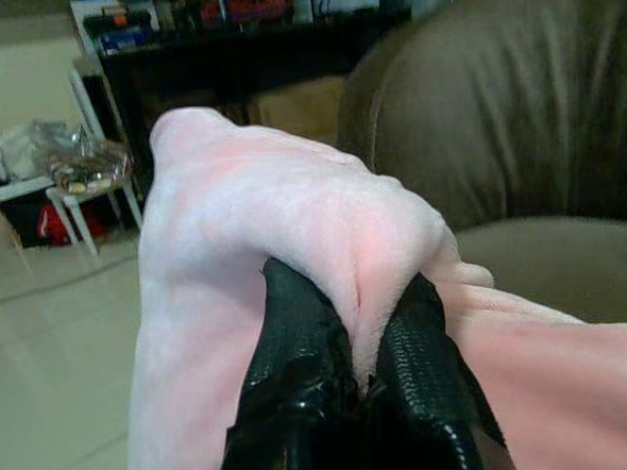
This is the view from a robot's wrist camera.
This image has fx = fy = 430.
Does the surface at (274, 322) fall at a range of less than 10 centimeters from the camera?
yes
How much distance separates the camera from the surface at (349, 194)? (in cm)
approximately 8.3 centimeters
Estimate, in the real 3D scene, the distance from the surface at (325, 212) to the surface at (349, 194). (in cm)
approximately 0.7 centimeters
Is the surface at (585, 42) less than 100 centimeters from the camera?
yes
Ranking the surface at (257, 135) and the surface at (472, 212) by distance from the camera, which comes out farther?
the surface at (472, 212)
